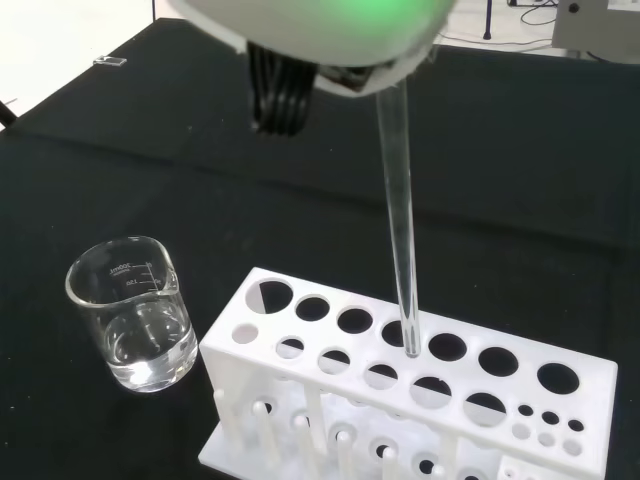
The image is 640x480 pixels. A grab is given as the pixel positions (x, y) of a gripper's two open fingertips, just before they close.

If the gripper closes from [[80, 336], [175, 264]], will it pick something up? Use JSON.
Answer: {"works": true}

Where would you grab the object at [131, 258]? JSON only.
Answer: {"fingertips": [[64, 326], [190, 273]]}

